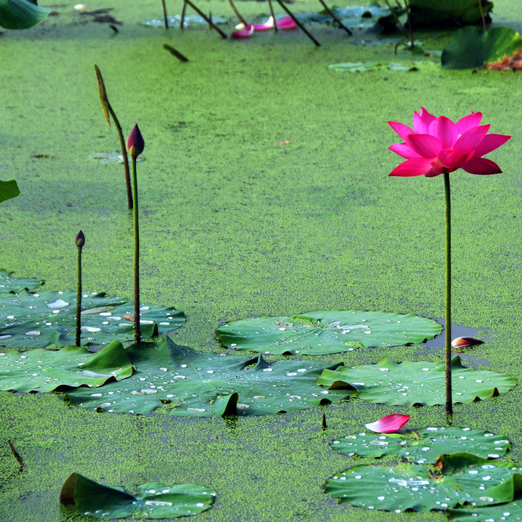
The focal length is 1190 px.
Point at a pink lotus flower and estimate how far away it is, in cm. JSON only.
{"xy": [445, 146], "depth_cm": 198.0}
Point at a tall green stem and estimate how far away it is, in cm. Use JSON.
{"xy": [447, 303], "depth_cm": 203.1}
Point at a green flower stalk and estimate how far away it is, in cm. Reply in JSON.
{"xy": [134, 153], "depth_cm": 223.0}
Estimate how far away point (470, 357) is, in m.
2.291
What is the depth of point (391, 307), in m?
2.512
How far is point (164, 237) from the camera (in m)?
2.933
